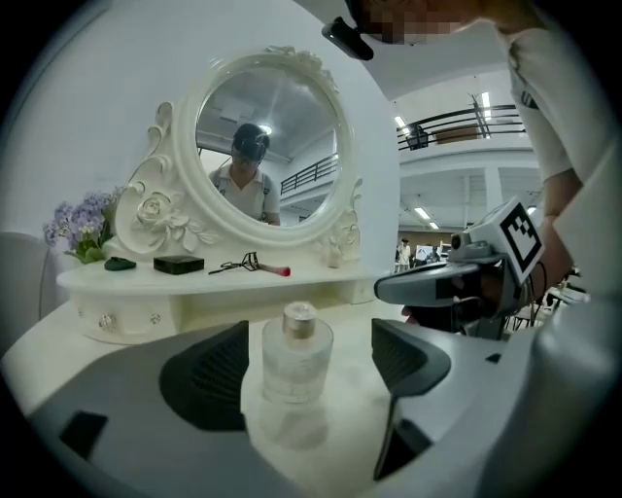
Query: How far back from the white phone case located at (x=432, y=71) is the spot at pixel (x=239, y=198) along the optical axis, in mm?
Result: I can't answer that: there isn't a white phone case in the photo.
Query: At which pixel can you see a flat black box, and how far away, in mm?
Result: (x=179, y=265), 172mm
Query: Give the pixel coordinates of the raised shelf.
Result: (x=214, y=278)
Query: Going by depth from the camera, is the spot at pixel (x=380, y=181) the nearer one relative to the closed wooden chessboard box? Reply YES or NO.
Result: I can't spot any closed wooden chessboard box.
